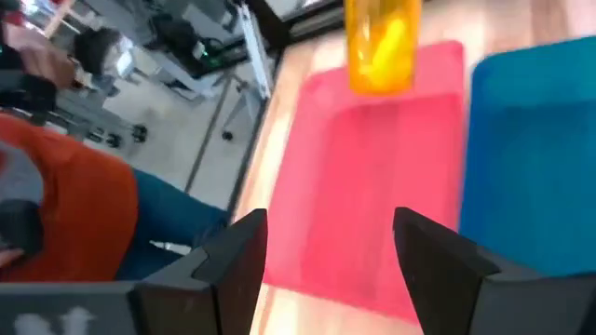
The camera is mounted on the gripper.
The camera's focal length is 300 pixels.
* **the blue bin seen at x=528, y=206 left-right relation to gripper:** right
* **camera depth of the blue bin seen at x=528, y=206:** 255 millimeters
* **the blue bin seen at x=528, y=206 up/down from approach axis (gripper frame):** down by 62 millimeters
